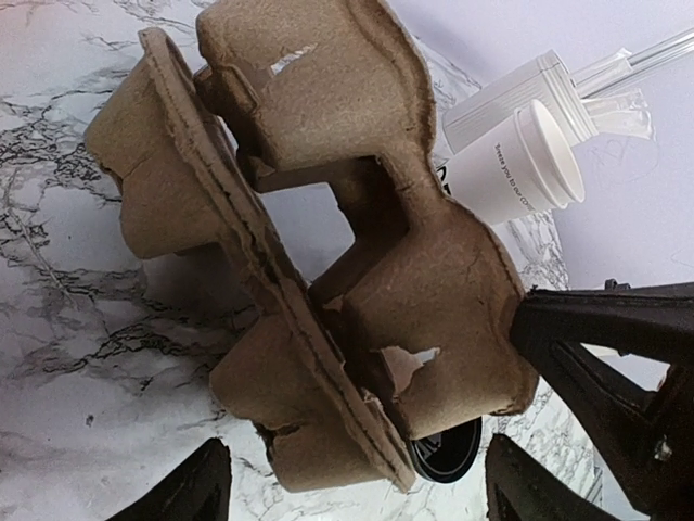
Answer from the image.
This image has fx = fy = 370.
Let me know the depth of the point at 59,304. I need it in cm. 12.4 centimeters.
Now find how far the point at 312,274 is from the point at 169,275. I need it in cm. 8.6 centimeters.
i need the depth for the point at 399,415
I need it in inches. 4.7 inches.
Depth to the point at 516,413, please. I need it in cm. 12.0 centimeters.
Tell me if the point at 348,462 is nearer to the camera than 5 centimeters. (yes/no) No.
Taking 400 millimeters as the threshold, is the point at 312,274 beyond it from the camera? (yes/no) No.
